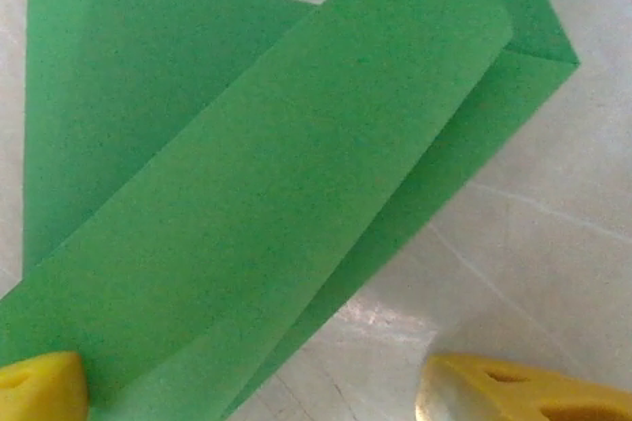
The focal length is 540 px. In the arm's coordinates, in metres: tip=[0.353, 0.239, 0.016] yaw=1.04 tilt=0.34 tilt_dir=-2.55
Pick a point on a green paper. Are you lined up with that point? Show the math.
Green paper: pixel (190, 272)
Where the gripper would land: (257, 379)
Gap right in the picture ~ -0.006 m
Gap up in the picture ~ 0.026 m
Picture right, in the arm's axes = (cos(yaw), sin(yaw)) = (cos(1.04), sin(1.04)) = (0.506, 0.862)
Picture up, in the arm's axes = (-sin(yaw), cos(yaw)) = (-0.862, 0.506)
Move = gap right * picture right + gap up * picture up = -0.006 * (0.506, 0.862) + 0.026 * (-0.862, 0.506) = (-0.025, 0.008) m
Target = tip + move = (0.353, 0.239) + (-0.025, 0.008) = (0.328, 0.247) m
Distance to move = sqrt((-0.025)**2 + 0.008**2) = 0.026 m
Lined up (within 0.02 m)? 0.026 >= 0.02, so no
